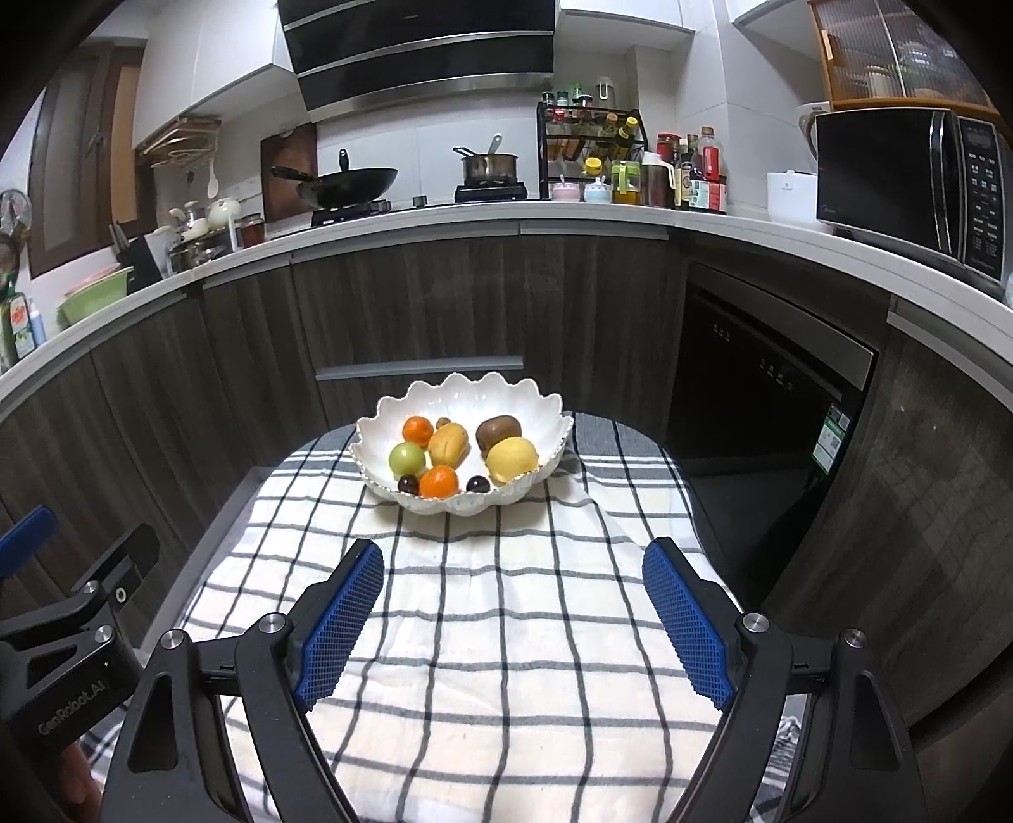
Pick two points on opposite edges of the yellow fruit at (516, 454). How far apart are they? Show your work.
Physical size ≈ 6.0 cm
Edge pixels: (488, 468), (534, 447)
Size in the image = √((534 - 488)² + (468 - 447)²) = 51 px
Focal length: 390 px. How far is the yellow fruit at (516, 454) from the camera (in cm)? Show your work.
Depth = focal length × physical size / size in the image = 390 × 6.0 / 51 = 45.9 cm
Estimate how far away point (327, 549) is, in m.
0.399
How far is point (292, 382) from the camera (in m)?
1.005
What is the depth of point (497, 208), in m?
0.757
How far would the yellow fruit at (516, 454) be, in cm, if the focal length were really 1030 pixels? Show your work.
Depth = focal length × physical size / size in the image = 1030 × 6.0 / 51 = 121.2 cm
